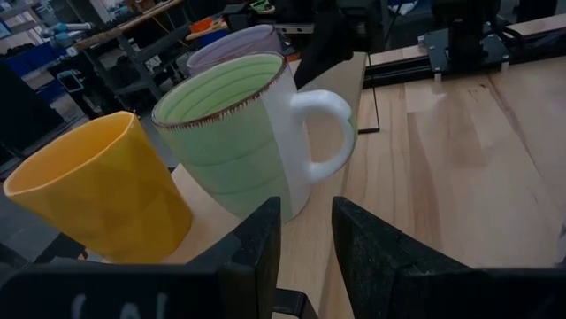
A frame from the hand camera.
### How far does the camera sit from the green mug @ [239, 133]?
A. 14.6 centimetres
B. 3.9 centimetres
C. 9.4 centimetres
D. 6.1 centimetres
A

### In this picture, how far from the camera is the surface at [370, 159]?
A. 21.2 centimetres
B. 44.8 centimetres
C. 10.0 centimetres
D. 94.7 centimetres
B

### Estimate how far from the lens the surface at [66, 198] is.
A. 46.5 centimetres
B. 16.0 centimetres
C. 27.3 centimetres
B

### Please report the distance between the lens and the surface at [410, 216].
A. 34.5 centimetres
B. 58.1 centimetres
A

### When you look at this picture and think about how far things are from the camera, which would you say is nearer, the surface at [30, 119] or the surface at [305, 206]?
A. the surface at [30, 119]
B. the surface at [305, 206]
B

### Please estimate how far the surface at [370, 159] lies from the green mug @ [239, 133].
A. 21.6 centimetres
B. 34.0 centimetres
B

